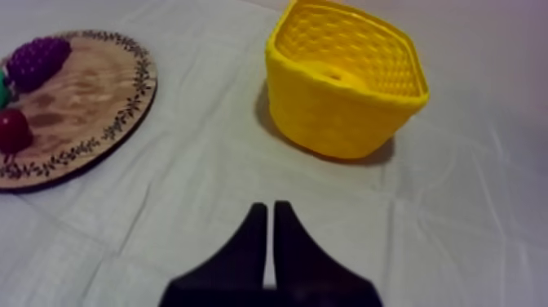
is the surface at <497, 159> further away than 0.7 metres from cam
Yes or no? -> No
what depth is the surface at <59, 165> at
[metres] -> 0.257 metres
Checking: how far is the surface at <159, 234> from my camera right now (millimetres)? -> 254 millimetres
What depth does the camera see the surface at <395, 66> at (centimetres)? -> 41.3 centimetres
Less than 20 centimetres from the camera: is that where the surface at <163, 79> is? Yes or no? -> No
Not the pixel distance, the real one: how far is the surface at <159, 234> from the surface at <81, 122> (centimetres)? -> 16.8 centimetres
